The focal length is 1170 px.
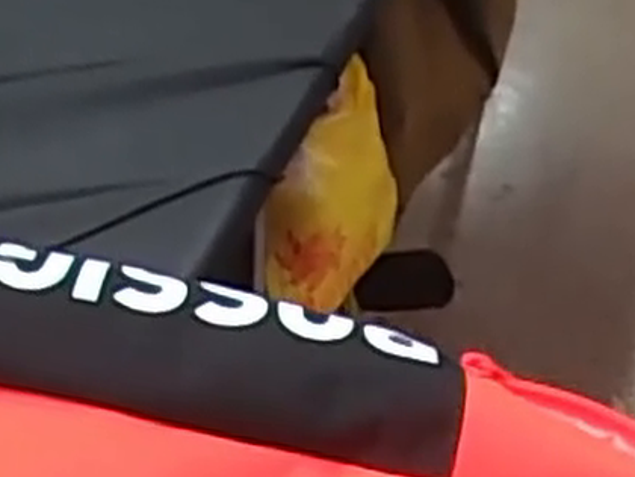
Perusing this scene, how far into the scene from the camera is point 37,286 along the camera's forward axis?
38.5cm

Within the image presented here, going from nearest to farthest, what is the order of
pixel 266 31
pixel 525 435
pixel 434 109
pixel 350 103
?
pixel 525 435 < pixel 350 103 < pixel 266 31 < pixel 434 109

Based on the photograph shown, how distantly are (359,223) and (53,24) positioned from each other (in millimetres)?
345

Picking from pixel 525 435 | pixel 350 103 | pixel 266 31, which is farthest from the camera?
pixel 266 31

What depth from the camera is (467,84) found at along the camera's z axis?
4.202ft

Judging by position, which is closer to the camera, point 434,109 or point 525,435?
point 525,435

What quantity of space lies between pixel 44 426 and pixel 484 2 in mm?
945

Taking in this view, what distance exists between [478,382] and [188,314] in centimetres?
9.9

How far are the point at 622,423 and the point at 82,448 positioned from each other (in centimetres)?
19.0

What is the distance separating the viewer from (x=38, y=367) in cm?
36.8

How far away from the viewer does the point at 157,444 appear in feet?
1.18

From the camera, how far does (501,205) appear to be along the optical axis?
1686 mm

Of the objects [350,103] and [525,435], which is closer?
[525,435]

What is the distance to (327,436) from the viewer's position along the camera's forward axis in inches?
14.61

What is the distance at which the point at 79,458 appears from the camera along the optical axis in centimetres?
34.8

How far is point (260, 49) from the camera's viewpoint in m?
0.93

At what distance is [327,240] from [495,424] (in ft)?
1.51

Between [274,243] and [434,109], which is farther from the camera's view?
[434,109]

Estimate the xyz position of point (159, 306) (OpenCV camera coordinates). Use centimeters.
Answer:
(-5.3, 2.3, 38.7)

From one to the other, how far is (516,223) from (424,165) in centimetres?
35.8

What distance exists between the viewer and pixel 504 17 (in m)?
1.25

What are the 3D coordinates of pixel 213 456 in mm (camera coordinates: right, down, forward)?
(-32, 69, 363)

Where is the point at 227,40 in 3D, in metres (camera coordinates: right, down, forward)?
(-0.069, -0.151, 0.903)
